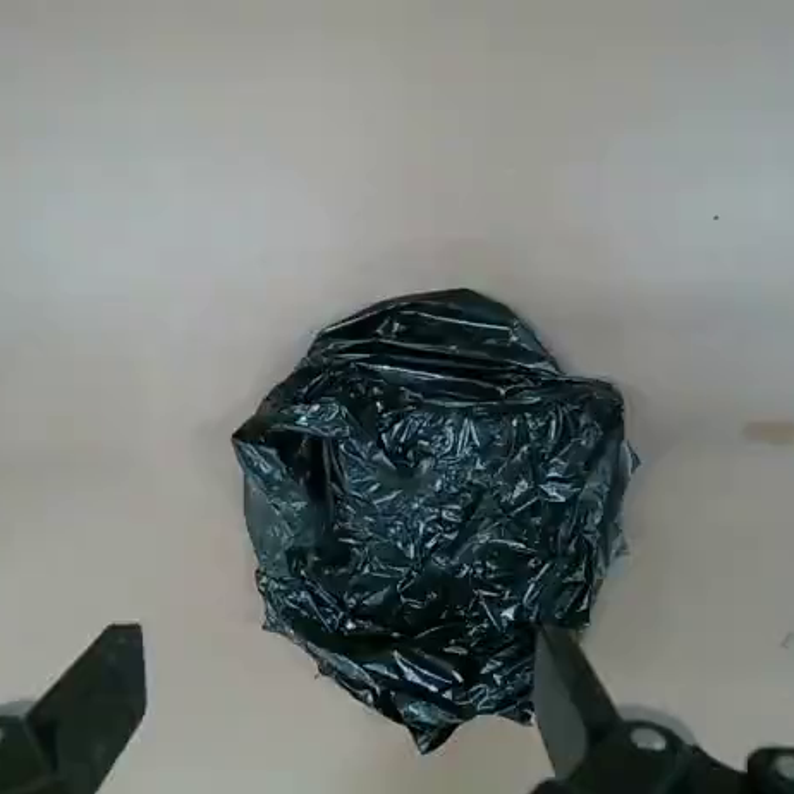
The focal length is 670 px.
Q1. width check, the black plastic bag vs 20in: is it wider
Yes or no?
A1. no

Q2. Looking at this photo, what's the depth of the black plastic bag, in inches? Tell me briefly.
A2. It's 23.3in away.

